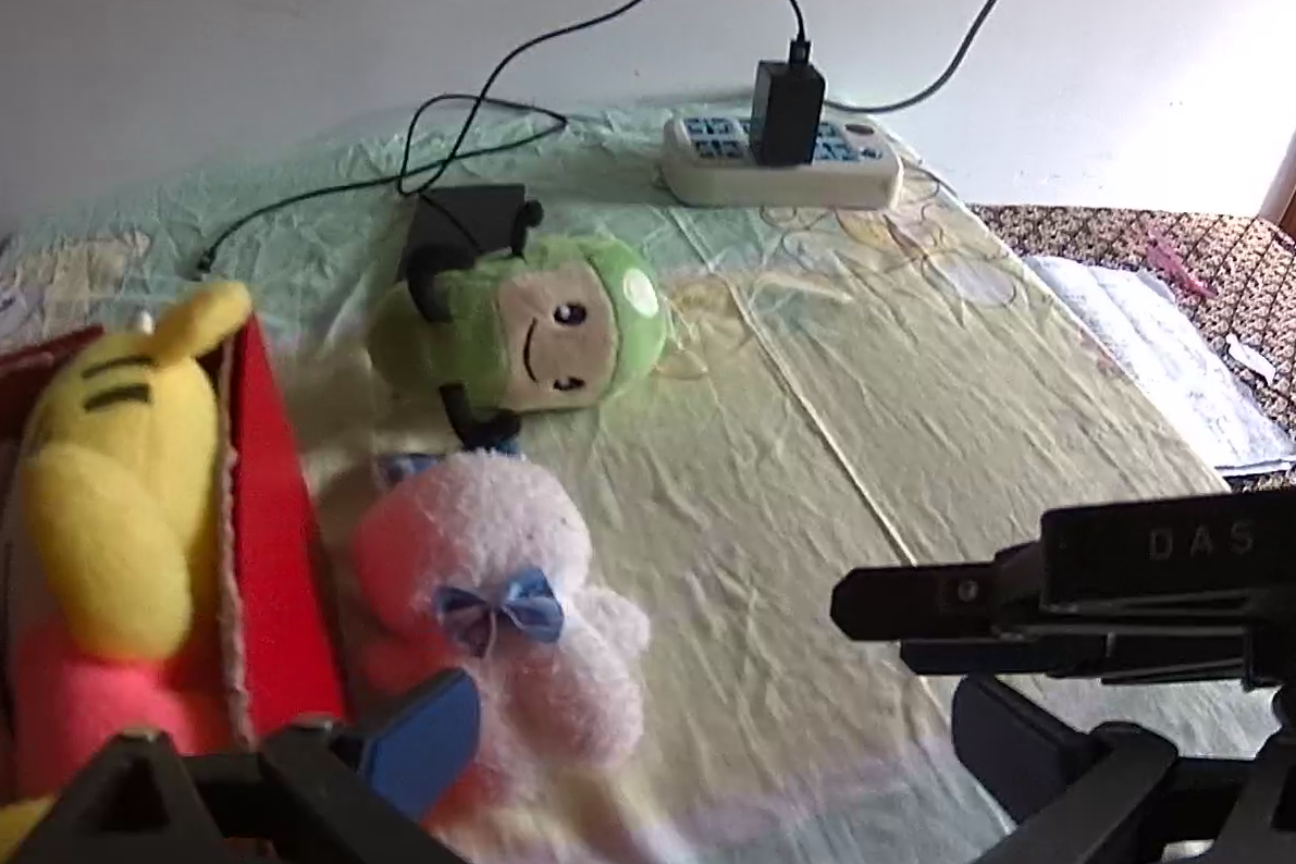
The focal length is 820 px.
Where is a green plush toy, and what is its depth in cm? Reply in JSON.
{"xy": [563, 321], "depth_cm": 33.2}
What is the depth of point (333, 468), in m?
0.337
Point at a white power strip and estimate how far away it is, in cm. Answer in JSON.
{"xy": [707, 164], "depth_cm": 51.3}
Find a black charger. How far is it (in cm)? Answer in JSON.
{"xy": [786, 90], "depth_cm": 47.4}
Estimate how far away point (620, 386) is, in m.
0.363
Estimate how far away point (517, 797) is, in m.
0.247
